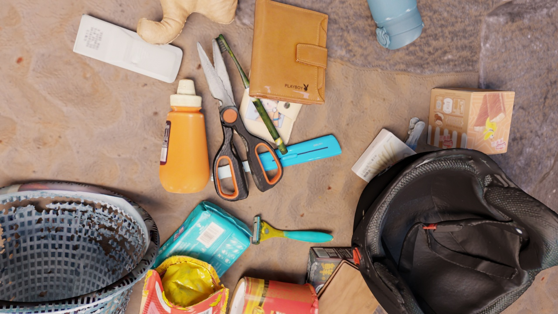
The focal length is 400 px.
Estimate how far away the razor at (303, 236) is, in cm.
62.8
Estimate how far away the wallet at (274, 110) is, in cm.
57.3
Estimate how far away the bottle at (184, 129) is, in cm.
53.3
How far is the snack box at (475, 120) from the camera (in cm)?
62.9
